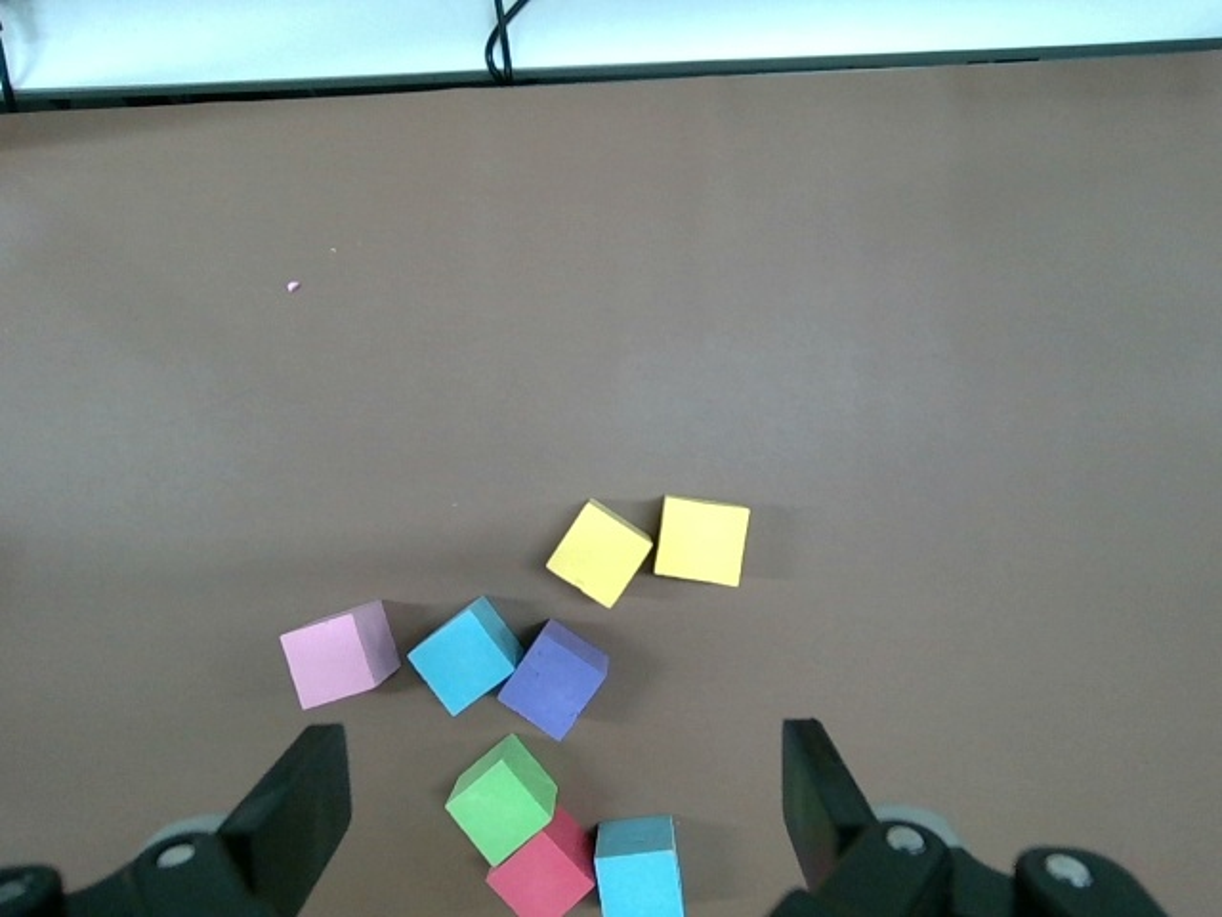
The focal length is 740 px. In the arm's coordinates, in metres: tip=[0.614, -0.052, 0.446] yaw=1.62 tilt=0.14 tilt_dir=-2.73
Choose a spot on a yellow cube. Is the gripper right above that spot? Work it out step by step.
Yellow cube: pixel (600, 554)
Where the gripper would land: (623, 549)
Offset right in the image ~ -0.018 m
Offset up in the image ~ -0.004 m
Image right, in the arm's axes = (cos(yaw), sin(yaw)) = (cos(1.62), sin(1.62)) = (-0.049, 0.999)
Image up, in the arm's axes = (-sin(yaw), cos(yaw)) = (-0.999, -0.049)
Move = offset right * image right + offset up * image up = -0.018 * (-0.049, 0.999) + (-0.004) * (-0.999, -0.049) = (0.005, -0.018) m
Goal = tip + move = (0.614, -0.052) + (0.005, -0.018) = (0.619, -0.070) m
Length of the move = sqrt(0.005**2 + (-0.018)**2) = 0.019 m
Lined up (within 0.02 m)? 0.019 < 0.02, so yes
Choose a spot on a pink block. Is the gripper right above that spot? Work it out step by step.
Pink block: pixel (340, 654)
Where the gripper would land: (623, 549)
Offset right in the image ~ -0.214 m
Offset up in the image ~ -0.076 m
Image right, in the arm's axes = (cos(yaw), sin(yaw)) = (cos(1.62), sin(1.62)) = (-0.049, 0.999)
Image up, in the arm's axes = (-sin(yaw), cos(yaw)) = (-0.999, -0.049)
Move = offset right * image right + offset up * image up = -0.214 * (-0.049, 0.999) + (-0.076) * (-0.999, -0.049) = (0.086, -0.210) m
Goal = tip + move = (0.614, -0.052) + (0.086, -0.210) = (0.700, -0.262) m
Length of the move = sqrt(0.086**2 + (-0.210)**2) = 0.227 m
Lined up (within 0.02 m)? 0.227 >= 0.02, so no
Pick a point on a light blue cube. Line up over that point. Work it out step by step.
Light blue cube: pixel (472, 650)
Where the gripper would land: (623, 549)
Offset right in the image ~ -0.116 m
Offset up in the image ~ -0.075 m
Image right, in the arm's axes = (cos(yaw), sin(yaw)) = (cos(1.62), sin(1.62)) = (-0.049, 0.999)
Image up, in the arm's axes = (-sin(yaw), cos(yaw)) = (-0.999, -0.049)
Move = offset right * image right + offset up * image up = -0.116 * (-0.049, 0.999) + (-0.075) * (-0.999, -0.049) = (0.081, -0.112) m
Goal = tip + move = (0.614, -0.052) + (0.081, -0.112) = (0.695, -0.164) m
Length of the move = sqrt(0.081**2 + (-0.112)**2) = 0.138 m
Already lined up (within 0.02 m)? 0.138 >= 0.02, so no
